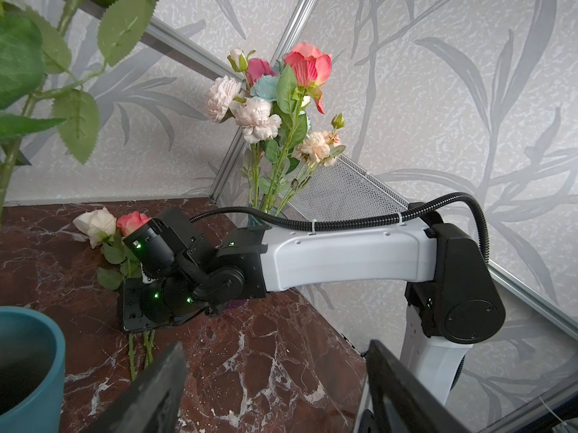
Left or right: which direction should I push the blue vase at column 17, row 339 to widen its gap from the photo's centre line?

Left

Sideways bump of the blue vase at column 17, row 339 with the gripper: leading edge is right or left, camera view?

Left

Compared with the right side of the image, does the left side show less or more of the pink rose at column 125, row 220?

More

